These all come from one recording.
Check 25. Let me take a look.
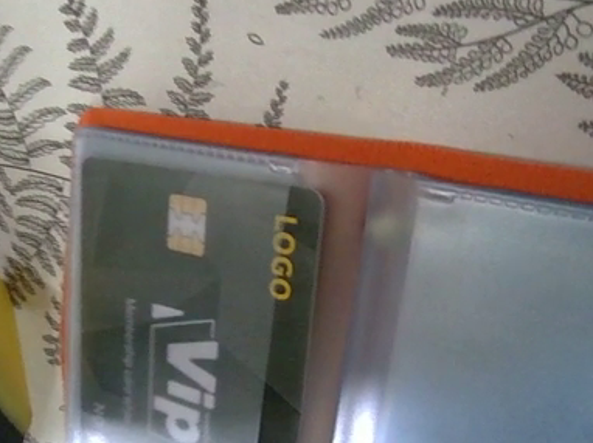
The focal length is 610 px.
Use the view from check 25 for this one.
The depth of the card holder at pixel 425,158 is 4.1 in.
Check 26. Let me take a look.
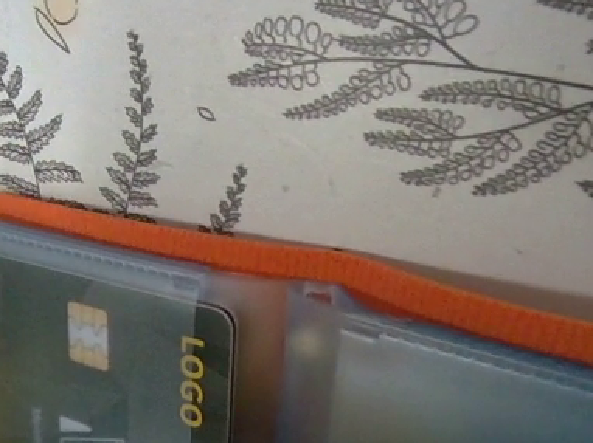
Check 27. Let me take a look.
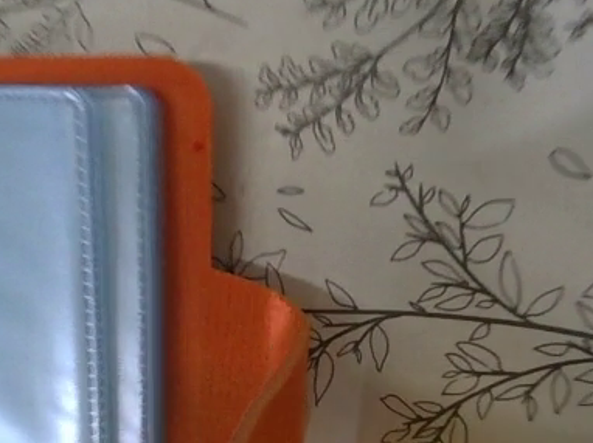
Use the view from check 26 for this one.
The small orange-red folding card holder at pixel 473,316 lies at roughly 3.2 in from the camera.
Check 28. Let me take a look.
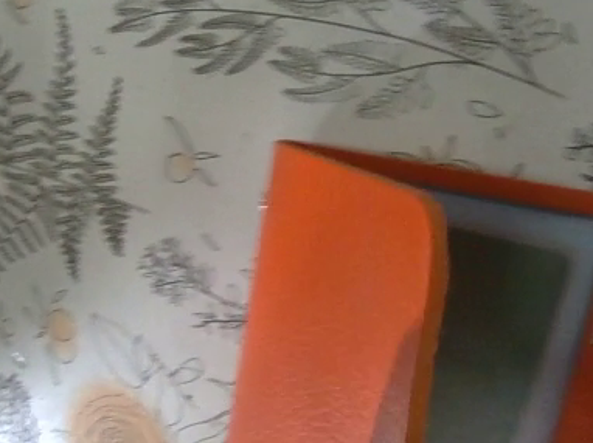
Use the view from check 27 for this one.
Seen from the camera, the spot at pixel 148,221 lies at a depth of 3.6 in.
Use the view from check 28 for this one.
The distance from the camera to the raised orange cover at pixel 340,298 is 5.2 in.
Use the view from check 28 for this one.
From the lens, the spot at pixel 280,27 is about 5.7 in away.
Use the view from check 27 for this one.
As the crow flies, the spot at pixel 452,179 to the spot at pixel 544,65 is 0.7 in.
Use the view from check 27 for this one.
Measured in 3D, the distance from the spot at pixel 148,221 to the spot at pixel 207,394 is 1.2 in.
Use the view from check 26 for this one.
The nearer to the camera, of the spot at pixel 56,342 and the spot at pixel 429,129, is the spot at pixel 429,129.
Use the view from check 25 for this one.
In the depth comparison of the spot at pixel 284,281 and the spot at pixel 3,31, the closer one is the spot at pixel 284,281.
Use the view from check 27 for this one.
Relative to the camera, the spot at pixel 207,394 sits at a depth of 3.8 in.
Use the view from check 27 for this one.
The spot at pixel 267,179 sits 3.6 in from the camera.
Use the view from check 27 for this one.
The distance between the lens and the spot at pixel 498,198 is 3.4 in.
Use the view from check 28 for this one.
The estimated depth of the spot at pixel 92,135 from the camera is 6.7 in.
